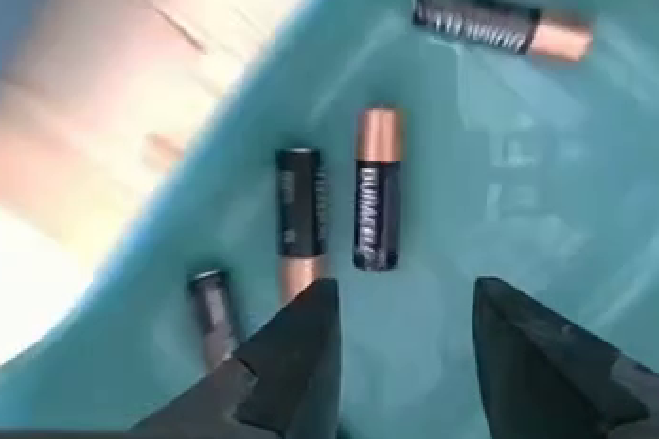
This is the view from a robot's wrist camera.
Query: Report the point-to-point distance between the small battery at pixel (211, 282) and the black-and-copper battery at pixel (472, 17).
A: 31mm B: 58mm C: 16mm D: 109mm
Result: D: 109mm
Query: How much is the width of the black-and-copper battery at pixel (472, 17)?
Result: 12mm.
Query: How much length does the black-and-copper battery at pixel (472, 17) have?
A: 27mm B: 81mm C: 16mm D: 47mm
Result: D: 47mm
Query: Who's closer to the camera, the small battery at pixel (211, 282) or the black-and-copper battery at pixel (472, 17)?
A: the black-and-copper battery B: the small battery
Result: A: the black-and-copper battery
